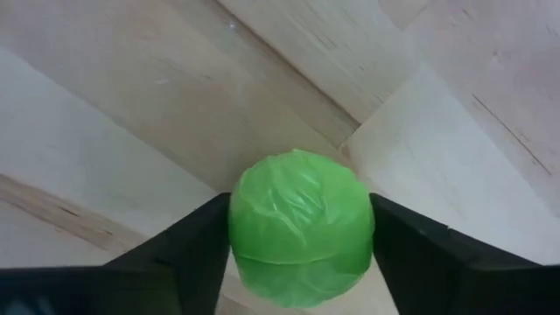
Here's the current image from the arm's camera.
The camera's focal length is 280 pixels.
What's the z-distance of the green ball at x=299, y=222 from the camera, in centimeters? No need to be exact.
8 centimeters
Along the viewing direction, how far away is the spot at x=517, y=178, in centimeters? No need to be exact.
12 centimeters
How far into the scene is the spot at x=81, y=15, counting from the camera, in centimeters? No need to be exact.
9 centimeters
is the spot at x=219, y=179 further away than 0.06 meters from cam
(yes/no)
yes
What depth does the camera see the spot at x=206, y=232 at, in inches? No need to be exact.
3 inches
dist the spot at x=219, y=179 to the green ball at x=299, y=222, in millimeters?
47 millimeters
